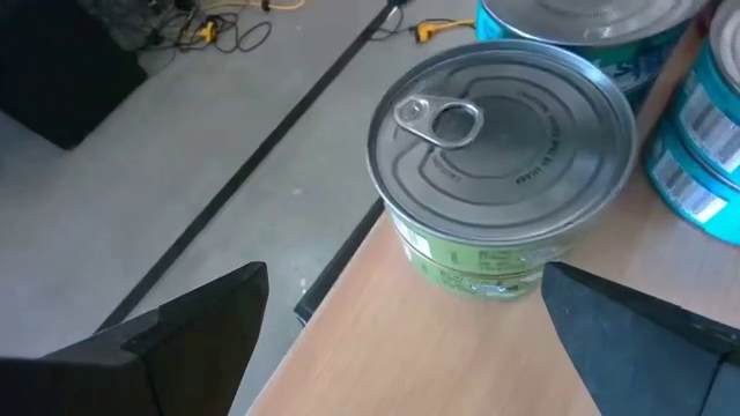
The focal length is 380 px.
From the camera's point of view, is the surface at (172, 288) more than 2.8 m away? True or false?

False

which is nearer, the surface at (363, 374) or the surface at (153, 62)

The surface at (363, 374)

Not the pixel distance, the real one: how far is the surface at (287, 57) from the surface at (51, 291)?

1.43 m

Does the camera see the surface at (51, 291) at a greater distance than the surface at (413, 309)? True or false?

True

